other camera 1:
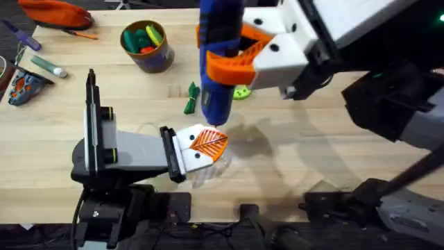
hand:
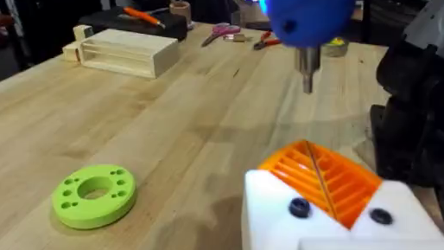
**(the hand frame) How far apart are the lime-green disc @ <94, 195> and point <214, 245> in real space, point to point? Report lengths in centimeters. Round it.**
16 cm

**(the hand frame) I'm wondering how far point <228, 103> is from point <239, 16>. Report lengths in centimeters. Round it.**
107 cm

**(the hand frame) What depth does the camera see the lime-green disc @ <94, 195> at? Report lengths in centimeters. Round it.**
38 cm

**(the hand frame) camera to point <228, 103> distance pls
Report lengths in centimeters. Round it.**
58 cm

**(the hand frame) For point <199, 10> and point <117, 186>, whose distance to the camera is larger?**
point <199, 10>

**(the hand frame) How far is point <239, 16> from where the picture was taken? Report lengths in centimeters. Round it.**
153 cm

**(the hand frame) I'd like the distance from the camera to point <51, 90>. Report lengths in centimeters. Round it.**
60 cm

